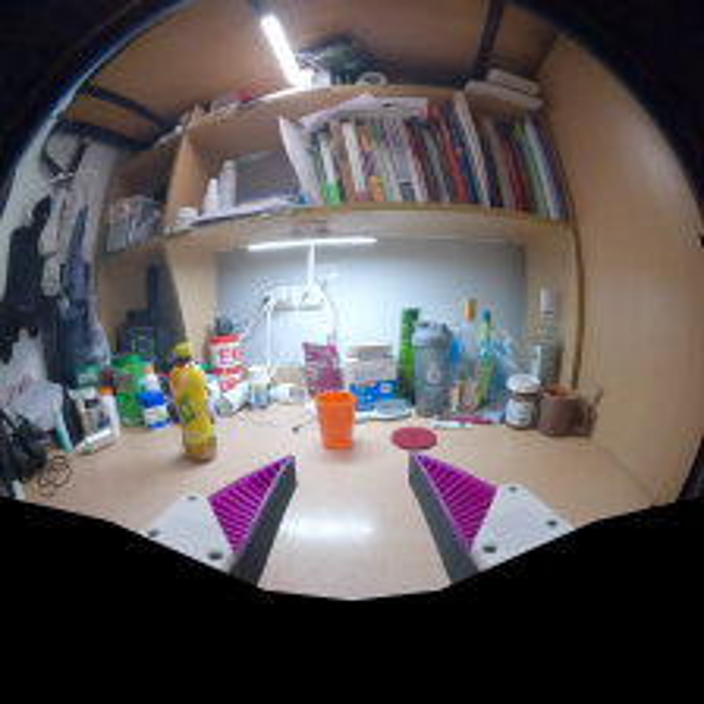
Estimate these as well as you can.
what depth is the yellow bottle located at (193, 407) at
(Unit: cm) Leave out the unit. 39.7
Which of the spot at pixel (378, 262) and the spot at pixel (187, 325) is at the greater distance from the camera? spot at pixel (378, 262)
